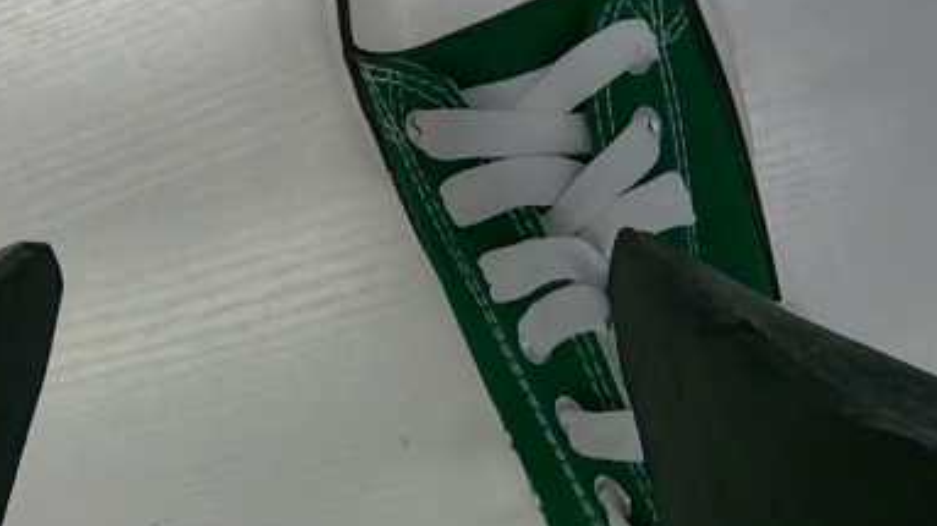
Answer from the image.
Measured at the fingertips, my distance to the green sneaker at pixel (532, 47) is 86 mm.
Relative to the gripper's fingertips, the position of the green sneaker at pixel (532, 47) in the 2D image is higher.
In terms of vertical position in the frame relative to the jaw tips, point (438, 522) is further down.
